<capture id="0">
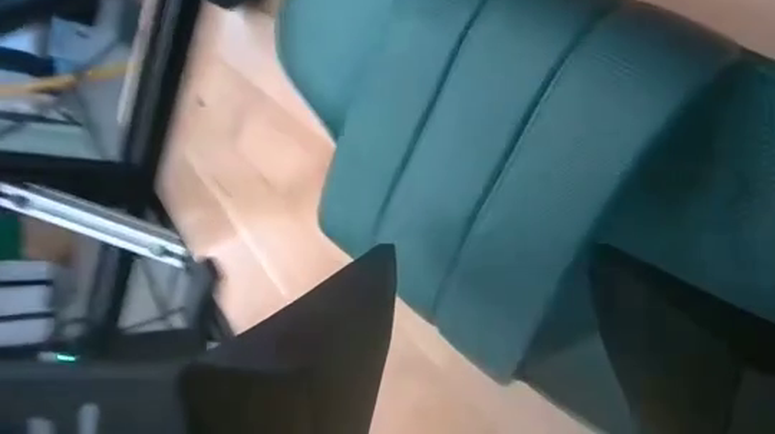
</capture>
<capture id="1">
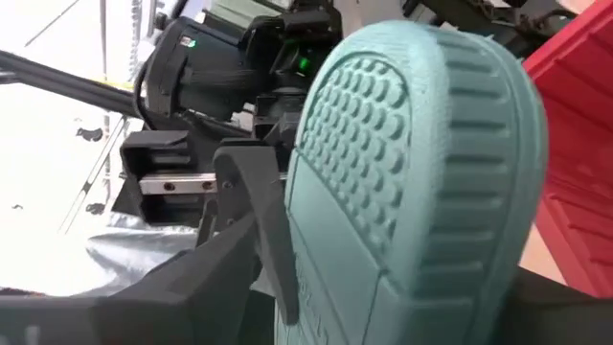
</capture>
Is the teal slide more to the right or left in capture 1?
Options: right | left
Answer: right
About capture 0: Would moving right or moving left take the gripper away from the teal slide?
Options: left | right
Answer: left
